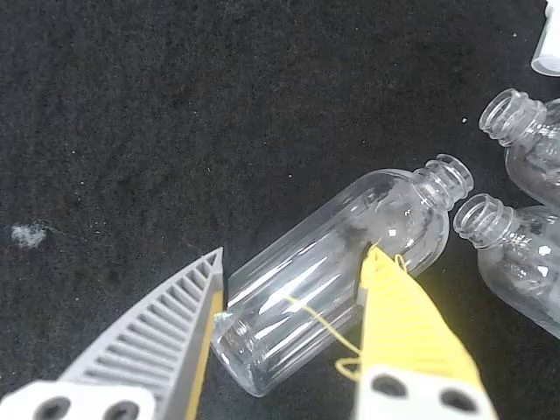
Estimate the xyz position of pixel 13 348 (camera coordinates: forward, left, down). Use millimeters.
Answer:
(165, 106, 60)

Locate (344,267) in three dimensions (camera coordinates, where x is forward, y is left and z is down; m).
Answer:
(0.143, -0.027, 0.023)

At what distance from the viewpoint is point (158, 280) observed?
16.8 cm

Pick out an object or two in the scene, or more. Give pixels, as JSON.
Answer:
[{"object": "clear plastic bottle", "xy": [332, 220]}]

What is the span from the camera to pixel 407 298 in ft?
0.35

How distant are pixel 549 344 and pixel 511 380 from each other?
2.3 centimetres

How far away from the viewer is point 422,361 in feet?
0.28

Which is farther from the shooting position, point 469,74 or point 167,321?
point 469,74

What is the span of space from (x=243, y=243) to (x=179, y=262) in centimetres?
2.8

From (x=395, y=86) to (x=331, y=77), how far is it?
29mm

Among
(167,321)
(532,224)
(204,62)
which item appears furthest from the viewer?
(204,62)

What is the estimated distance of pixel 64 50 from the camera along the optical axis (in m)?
0.17

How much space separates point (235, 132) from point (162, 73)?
4.0 centimetres

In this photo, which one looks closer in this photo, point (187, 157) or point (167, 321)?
point (167, 321)

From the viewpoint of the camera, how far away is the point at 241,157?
171 millimetres

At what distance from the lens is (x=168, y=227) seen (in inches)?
6.66

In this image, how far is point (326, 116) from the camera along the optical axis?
173 mm

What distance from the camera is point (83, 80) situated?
169mm
